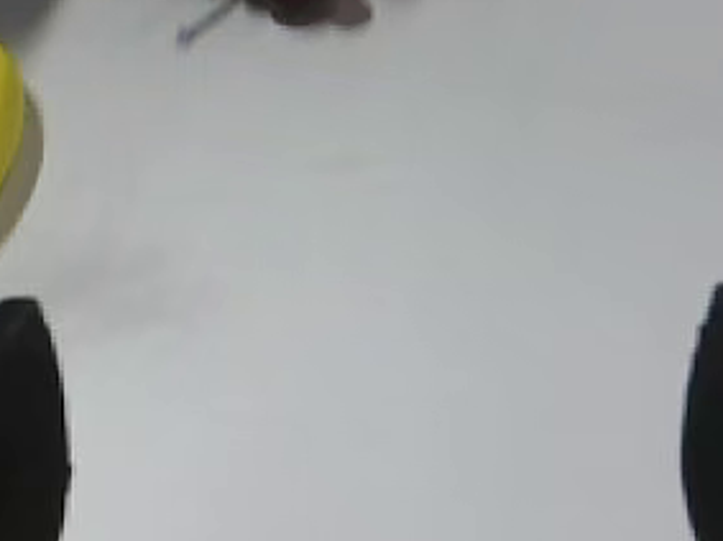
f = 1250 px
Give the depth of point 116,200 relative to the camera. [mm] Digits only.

417

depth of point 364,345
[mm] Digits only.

387

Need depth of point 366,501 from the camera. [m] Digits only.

0.361

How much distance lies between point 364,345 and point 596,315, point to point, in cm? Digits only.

7.3

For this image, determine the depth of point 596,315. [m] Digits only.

0.390

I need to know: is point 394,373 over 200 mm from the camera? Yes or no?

yes

